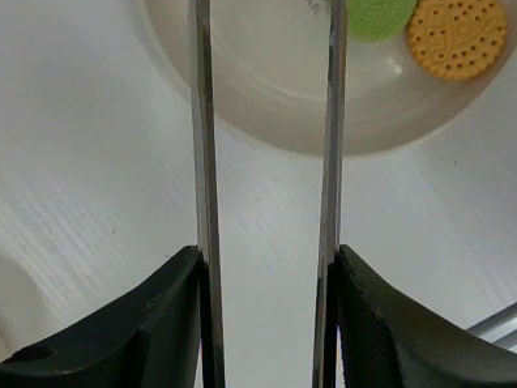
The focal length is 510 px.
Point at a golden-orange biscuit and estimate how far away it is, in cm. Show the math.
Position in the image: (457, 28)
Endpoints: (414, 12), (500, 49)
Span in pixels = √((500 - 414)² + (49 - 12)²) = 94 px
Physical span ≈ 4.6 cm
Distance = focal length · physical span / span in pixels = 510 · 4.6 / 94 = 25.0 cm
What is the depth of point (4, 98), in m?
0.27
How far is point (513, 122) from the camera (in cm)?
28.6
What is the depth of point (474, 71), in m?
0.25
